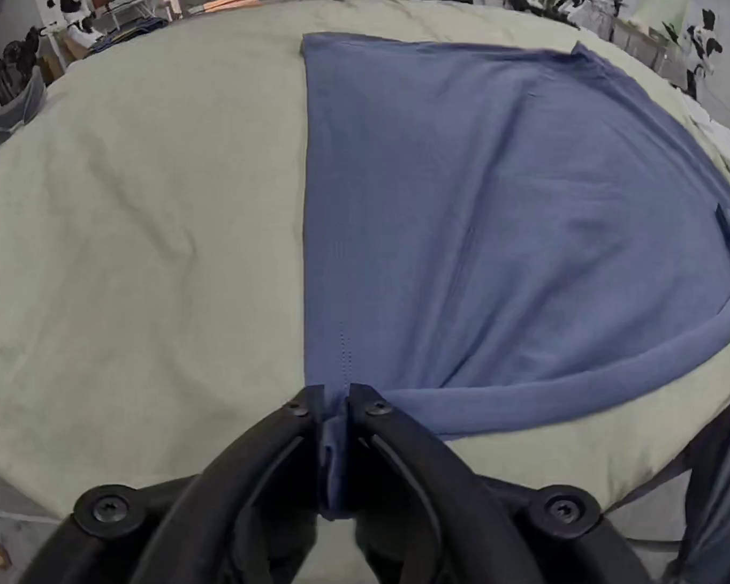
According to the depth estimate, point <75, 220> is 148 mm from the camera.
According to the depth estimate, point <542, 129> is 225 mm from the camera.
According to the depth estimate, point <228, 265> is 153 mm from the camera.
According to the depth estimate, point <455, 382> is 158 mm from the camera.
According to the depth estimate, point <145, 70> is 285 mm from the camera.
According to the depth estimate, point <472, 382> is 157 mm from the camera.
